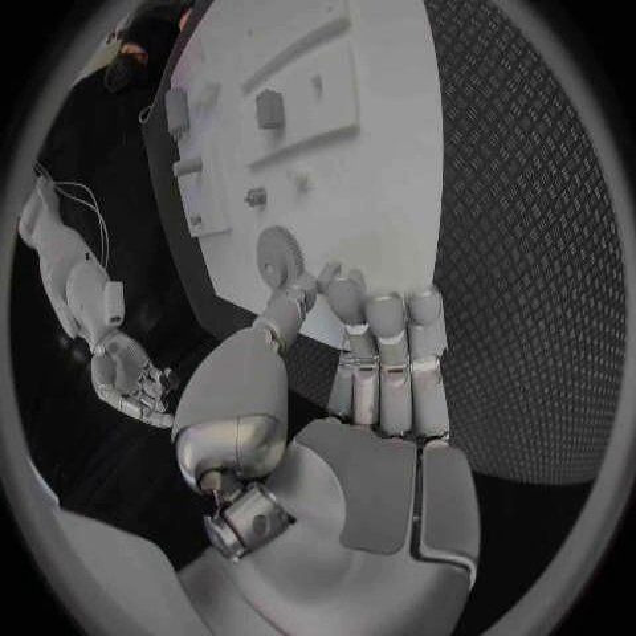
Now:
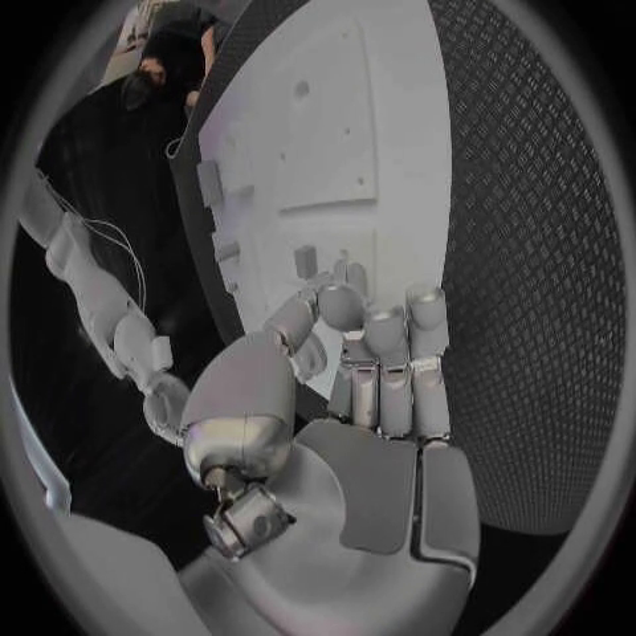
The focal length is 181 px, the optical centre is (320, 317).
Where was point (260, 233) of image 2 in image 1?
[223, 133]
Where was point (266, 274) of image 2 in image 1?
[229, 180]
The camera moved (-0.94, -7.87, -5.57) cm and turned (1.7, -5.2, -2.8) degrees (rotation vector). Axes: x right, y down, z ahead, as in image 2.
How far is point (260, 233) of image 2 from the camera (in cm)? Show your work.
Same point in image 1: (223, 133)
Lens distortion: too large to triangulate
Depth by eye ≈ 21.1 cm
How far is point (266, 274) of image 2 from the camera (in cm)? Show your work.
Same point in image 1: (229, 180)
Lens distortion: too large to triangulate
Depth by eye ≈ 23.7 cm
